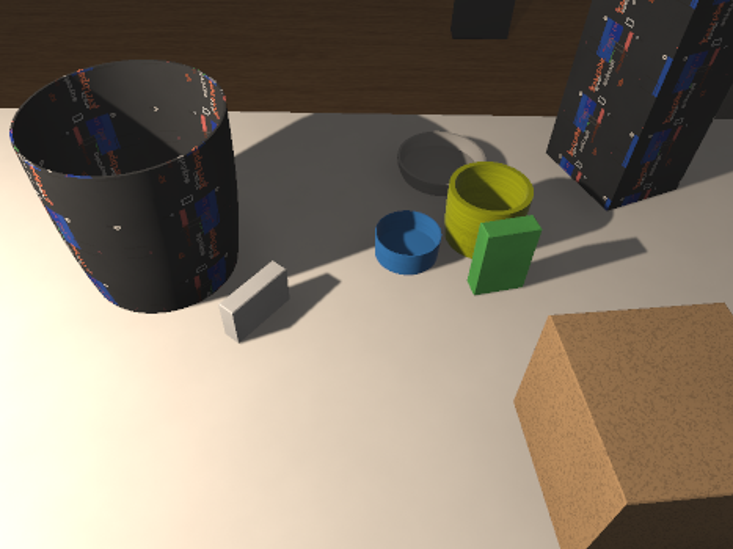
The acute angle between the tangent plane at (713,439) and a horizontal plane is 0°.
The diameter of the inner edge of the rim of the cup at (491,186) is 0.058 metres.
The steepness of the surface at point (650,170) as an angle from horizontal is 90°.
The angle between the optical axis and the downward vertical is 42°.
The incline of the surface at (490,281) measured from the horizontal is 90°.
